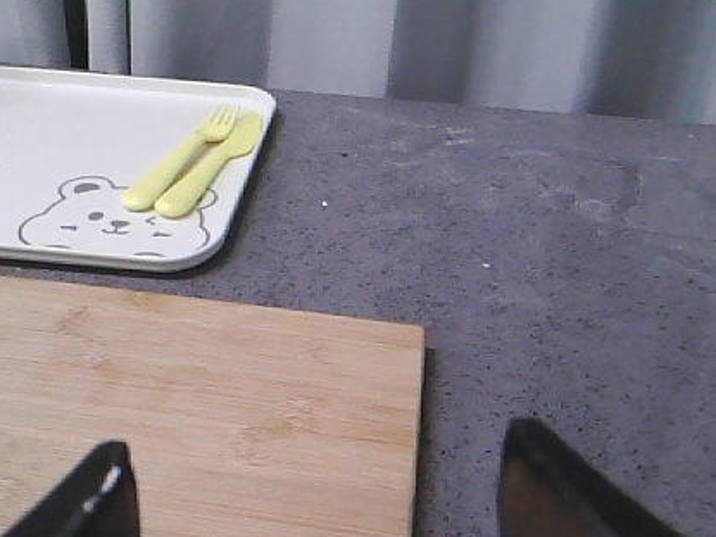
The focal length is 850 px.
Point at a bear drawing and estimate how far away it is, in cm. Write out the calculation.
Position in the image: (90, 220)
Edge pixels: (45, 209), (203, 225)
Span in the image = √((203 - 45)² + (225 - 209)²) = 159 px
Actual span ≈ 10.1 cm
Distance = focal length · actual span / span in the image = 850 · 10.1 / 159 = 54.0 cm
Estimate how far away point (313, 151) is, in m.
0.627
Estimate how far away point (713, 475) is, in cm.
36.9
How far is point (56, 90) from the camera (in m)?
0.692
